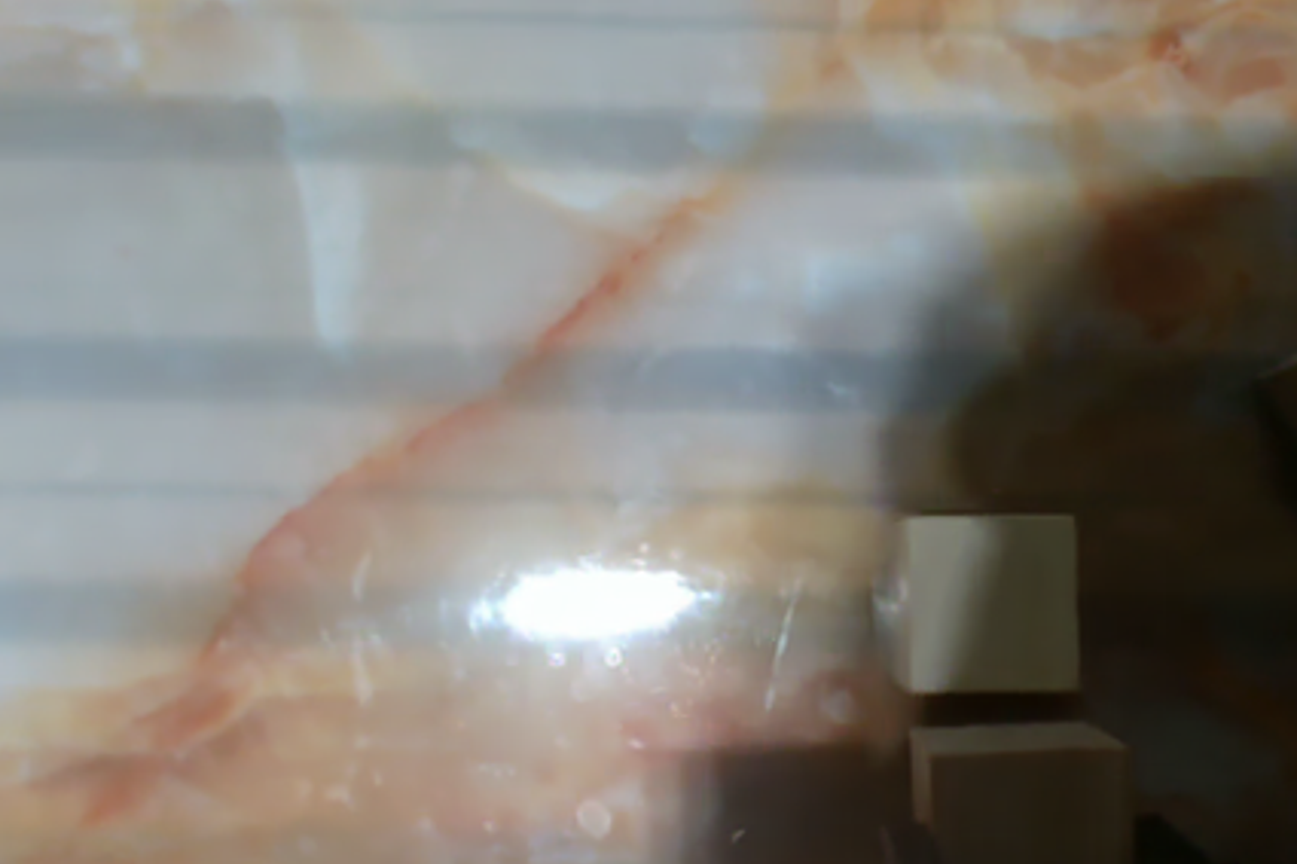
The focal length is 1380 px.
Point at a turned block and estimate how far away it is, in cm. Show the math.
Pixel: (981, 624)
Edges: (982, 517), (982, 691)
Size in pixels = 691 − 517 = 174 px
Physical size ≈ 2.9 cm
Distance from the camera = focal length × physical size / size in pixels = 1380 × 2.9 / 174 = 23.0 cm
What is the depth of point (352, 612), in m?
0.259
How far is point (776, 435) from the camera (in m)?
0.262
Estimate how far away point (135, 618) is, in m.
0.258
